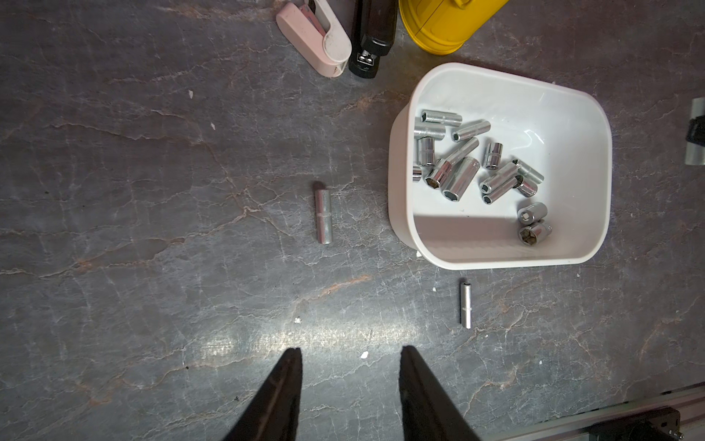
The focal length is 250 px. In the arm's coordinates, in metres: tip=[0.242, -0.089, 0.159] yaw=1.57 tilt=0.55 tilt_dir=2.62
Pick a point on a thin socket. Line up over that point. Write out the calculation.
Thin socket: pixel (476, 127)
Going straight down, the gripper lands at: (305, 274)
Gap right in the image ≈ 0.193 m
Gap up in the image ≈ 0.148 m
Image right, in the arm's axes = (cos(yaw), sin(yaw)) = (cos(1.57), sin(1.57)) = (0.001, 1.000)
Image up, in the arm's axes = (-sin(yaw), cos(yaw)) = (-1.000, 0.001)
Move = gap right × image right + gap up × image up = 0.193 × (0.001, 1.000) + 0.148 × (-1.000, 0.001) = (-0.148, 0.193) m
Target = tip + move = (0.242, -0.089) + (-0.148, 0.193) = (0.094, 0.104) m
Length of the move = √((-0.148)² + 0.193²) = 0.243 m
Already lined up (within 0.02 m)? 0.243 ≥ 0.02, so no
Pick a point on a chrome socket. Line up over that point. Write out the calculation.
Chrome socket: pixel (532, 213)
Going straight down, the gripper lands at: (305, 274)
Gap right in the image ≈ 0.272 m
Gap up in the image ≈ 0.055 m
Image right, in the arm's axes = (cos(yaw), sin(yaw)) = (cos(1.57), sin(1.57)) = (0.001, 1.000)
Image up, in the arm's axes = (-sin(yaw), cos(yaw)) = (-1.000, 0.001)
Move = gap right × image right + gap up × image up = 0.272 × (0.001, 1.000) + 0.055 × (-1.000, 0.001) = (-0.055, 0.272) m
Target = tip + move = (0.242, -0.089) + (-0.055, 0.272) = (0.187, 0.183) m
Length of the move = √((-0.055)² + 0.272²) = 0.278 m
Already lined up (within 0.02 m)? 0.278 ≥ 0.02, so no
